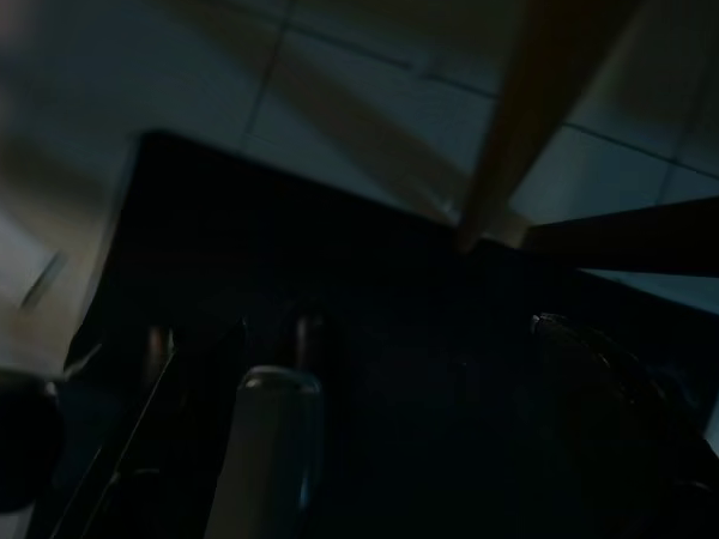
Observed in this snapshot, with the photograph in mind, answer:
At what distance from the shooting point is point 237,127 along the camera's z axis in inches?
26.40

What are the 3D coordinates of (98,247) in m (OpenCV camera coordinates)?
(-0.372, -0.032, 0.684)

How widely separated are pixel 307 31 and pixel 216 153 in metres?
0.213

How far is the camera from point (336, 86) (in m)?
0.667

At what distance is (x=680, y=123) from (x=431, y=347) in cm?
45.1

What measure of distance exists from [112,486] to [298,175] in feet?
2.048

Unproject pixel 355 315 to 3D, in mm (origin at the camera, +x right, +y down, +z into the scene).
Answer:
(-6, 63, 668)

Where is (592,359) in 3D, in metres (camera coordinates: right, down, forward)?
(0.043, 0.017, 0.090)

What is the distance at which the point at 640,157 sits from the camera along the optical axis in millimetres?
658

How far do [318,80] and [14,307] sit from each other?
0.545m

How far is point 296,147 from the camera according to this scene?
0.667 metres

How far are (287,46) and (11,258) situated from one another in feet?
1.643

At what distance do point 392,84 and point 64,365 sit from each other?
0.614m

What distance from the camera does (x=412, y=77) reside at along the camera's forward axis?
0.663 metres

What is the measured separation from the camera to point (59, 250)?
688 millimetres

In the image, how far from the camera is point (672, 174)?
65.7cm

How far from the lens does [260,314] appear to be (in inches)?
26.55

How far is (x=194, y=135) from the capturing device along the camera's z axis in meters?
0.673
